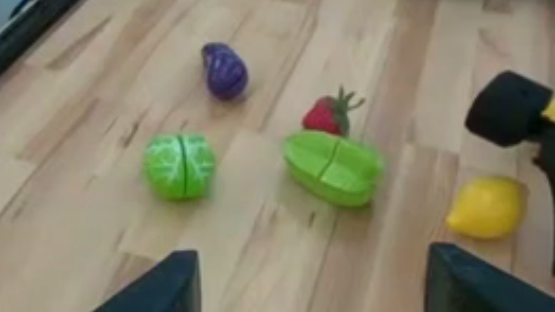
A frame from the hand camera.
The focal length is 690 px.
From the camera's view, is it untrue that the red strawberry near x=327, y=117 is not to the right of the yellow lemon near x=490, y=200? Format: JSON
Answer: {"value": "no"}
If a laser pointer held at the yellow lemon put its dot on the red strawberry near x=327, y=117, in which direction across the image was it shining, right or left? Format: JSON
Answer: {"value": "left"}
